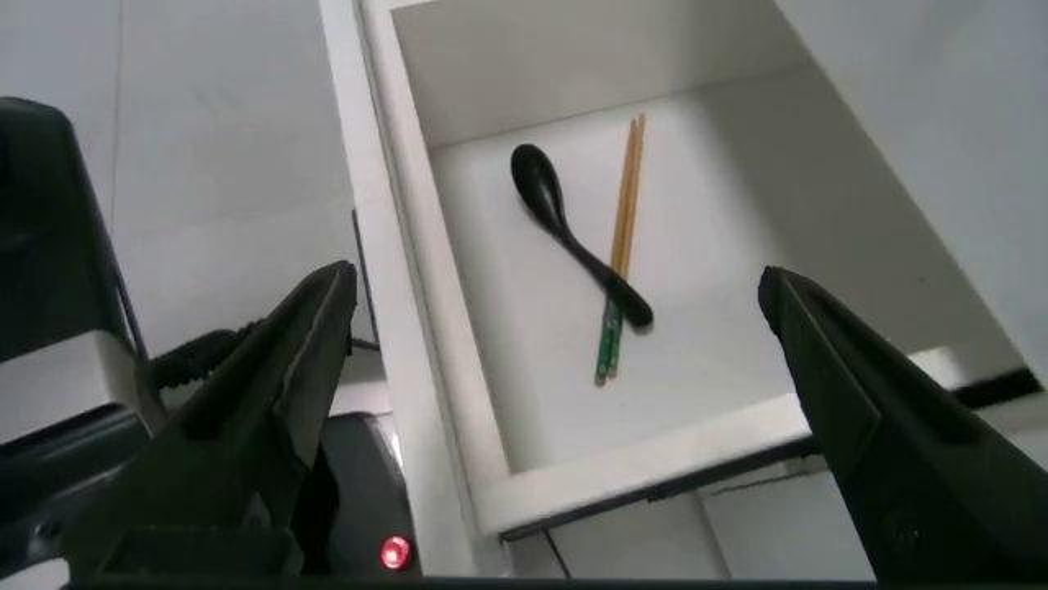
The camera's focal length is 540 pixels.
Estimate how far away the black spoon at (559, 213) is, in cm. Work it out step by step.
True size ≈ 16.7 cm
Edges: (515, 150), (637, 327)
Size in pixels = sqrt((637 - 515)^2 + (327 - 150)^2) = 215 px
Depth = focal length * true size / size in pixels = 540 * 16.7 / 215 = 41.9 cm
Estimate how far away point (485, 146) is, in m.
0.45
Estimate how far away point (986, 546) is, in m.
0.07
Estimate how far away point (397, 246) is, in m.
0.25
